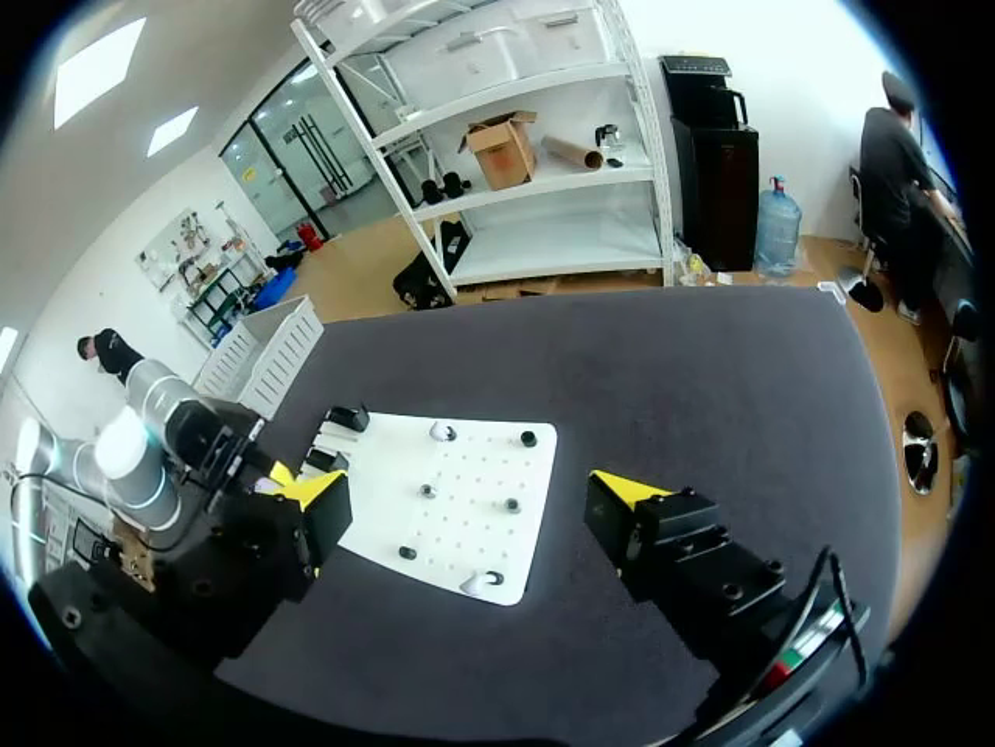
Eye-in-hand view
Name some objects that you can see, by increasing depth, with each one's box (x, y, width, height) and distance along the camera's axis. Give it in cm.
- white pegboard: [314, 412, 243, 193], 26.4 cm
- white plastic basket: [194, 296, 129, 124], 44.5 cm
- cardboard box: [457, 110, 79, 80], 102.8 cm
- brown cardboard tube: [541, 135, 62, 35], 103.8 cm
- white metal shelf: [414, 146, 239, 75], 112.6 cm
- white metal shelf: [451, 213, 211, 73], 146.4 cm
- cardboard box: [519, 275, 41, 22], 157.6 cm
- cardboard box: [484, 280, 35, 22], 166.3 cm
- cardboard box: [456, 286, 29, 19], 176.9 cm
- black bag: [392, 221, 78, 89], 179.7 cm

